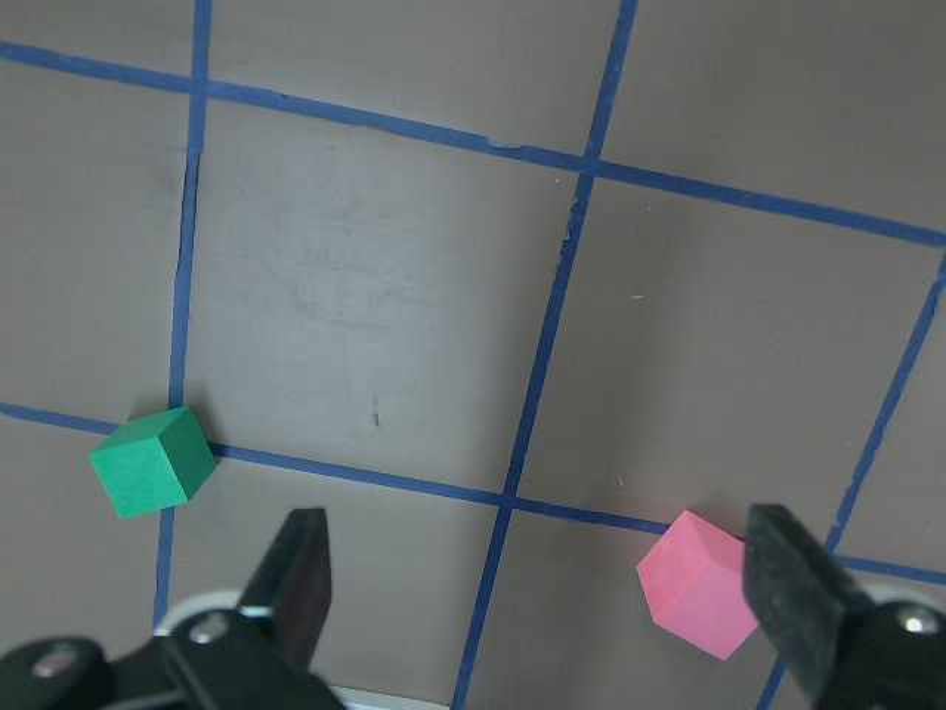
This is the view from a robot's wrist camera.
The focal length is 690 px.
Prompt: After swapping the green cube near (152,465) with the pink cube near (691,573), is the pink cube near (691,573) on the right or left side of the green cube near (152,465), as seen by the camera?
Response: left

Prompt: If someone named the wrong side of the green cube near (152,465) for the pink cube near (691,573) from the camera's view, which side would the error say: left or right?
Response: left

